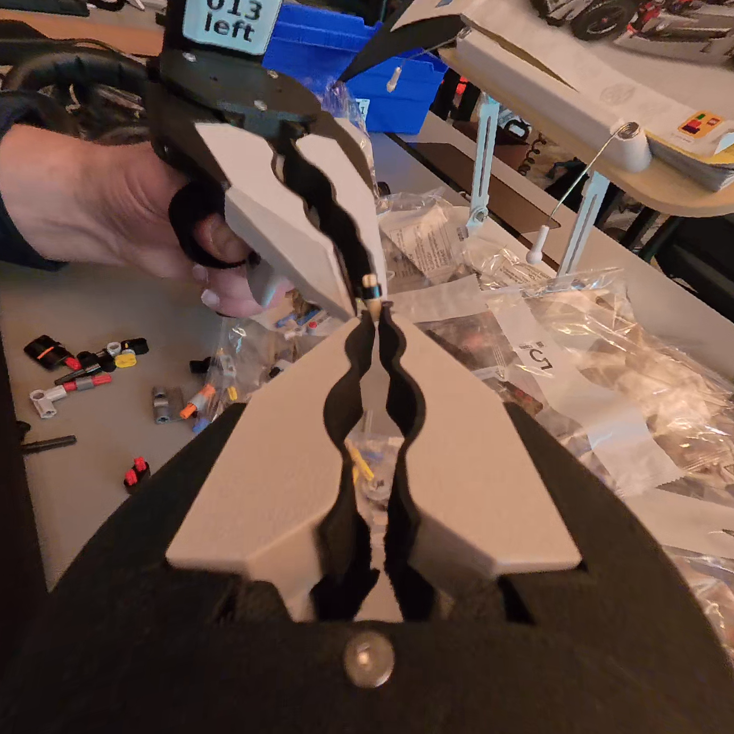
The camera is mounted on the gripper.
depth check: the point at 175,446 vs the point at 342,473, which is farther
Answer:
point at 175,446
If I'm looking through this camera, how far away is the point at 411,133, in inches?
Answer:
27.0
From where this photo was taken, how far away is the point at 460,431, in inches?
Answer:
3.4
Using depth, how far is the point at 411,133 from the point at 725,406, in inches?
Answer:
22.8
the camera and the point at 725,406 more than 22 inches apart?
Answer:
no
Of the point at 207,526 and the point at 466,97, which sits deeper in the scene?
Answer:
point at 466,97
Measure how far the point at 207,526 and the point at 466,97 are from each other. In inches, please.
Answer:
110.9
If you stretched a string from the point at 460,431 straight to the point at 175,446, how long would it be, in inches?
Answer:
8.1
